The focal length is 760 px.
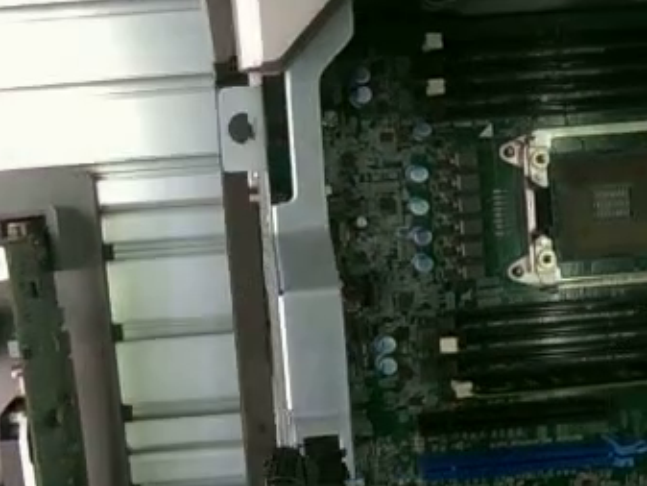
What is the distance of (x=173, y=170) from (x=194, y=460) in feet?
0.469

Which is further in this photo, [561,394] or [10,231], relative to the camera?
[561,394]

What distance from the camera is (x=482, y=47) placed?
1.171 ft

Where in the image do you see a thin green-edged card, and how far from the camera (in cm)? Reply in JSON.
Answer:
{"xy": [47, 394], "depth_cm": 29.7}

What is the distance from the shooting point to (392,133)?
35.6 centimetres

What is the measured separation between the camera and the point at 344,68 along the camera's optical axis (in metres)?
0.354

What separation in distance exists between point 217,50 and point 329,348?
14.3 centimetres

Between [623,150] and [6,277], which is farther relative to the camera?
[623,150]

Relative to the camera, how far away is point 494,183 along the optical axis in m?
0.361

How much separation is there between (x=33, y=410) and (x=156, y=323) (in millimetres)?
92

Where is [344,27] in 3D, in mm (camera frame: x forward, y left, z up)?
(219, -6, 62)

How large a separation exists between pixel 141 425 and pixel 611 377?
0.226 m

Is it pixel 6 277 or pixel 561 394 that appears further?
pixel 561 394

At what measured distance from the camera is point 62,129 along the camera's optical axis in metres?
0.359

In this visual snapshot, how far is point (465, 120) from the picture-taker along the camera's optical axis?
0.359 metres

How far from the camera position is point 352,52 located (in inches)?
13.97

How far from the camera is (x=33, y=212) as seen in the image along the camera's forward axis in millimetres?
315

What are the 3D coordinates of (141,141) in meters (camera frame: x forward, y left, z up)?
(0.363, 0.089, 0.050)
